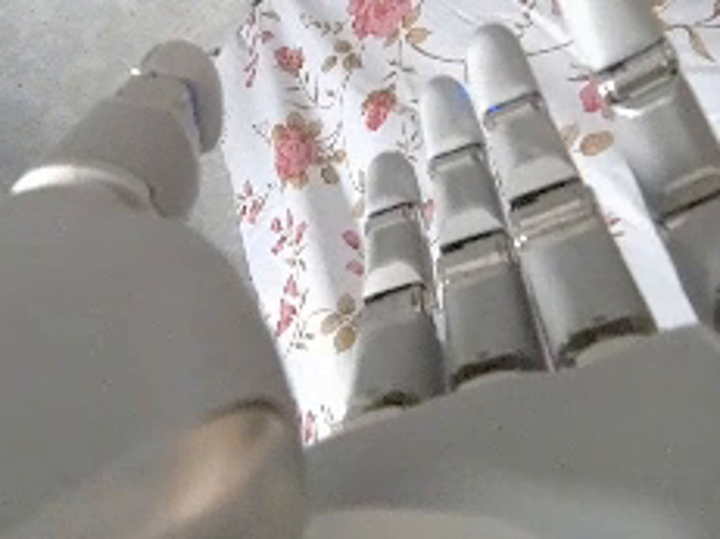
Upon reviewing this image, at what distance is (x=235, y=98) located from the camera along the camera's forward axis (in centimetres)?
80.4

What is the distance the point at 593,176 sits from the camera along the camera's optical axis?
51.7 centimetres

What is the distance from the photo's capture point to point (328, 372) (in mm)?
594

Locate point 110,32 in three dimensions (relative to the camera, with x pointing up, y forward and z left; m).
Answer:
(0.323, 0.981, 0.370)

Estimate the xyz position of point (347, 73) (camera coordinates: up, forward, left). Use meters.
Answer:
(0.186, 0.694, 0.014)

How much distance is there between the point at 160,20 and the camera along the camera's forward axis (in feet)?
3.241

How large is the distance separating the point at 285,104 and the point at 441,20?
0.192 metres

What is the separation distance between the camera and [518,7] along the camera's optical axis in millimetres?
599

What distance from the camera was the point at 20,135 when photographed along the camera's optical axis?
1096 millimetres

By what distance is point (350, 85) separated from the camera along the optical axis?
68.5 cm

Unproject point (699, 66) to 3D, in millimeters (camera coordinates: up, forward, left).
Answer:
(133, 493, -239)

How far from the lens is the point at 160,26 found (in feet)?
3.273

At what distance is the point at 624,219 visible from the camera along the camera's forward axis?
49.7 centimetres
